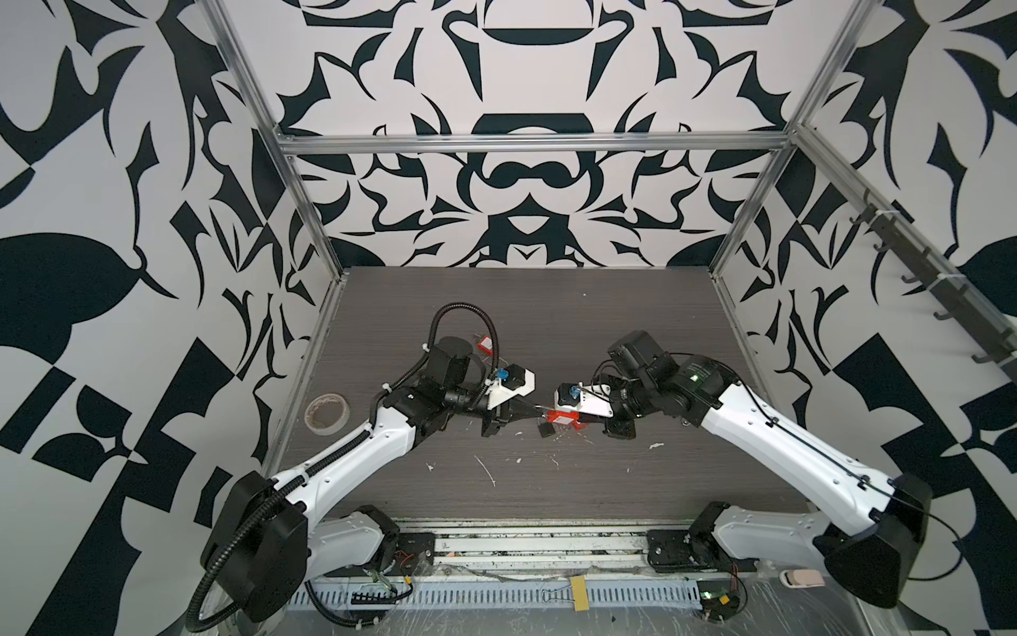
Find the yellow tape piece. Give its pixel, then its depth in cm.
(581, 601), 69.8 cm
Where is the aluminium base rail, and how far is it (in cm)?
(422, 569), 73.1 cm
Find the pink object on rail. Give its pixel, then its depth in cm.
(808, 577), 70.5 cm
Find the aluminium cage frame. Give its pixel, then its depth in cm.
(788, 138), 93.9 cm
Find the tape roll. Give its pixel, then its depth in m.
(326, 415), 0.932 m
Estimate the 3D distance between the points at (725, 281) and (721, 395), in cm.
90.4
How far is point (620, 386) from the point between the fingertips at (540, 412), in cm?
15.4
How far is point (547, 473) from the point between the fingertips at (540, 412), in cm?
21.9
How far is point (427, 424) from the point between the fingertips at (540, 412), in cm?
22.0
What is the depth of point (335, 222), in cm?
115.5
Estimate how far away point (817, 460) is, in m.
0.439
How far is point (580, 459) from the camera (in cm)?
87.7
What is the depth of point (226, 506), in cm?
42.6
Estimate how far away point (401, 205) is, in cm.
111.6
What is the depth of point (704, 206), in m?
1.131
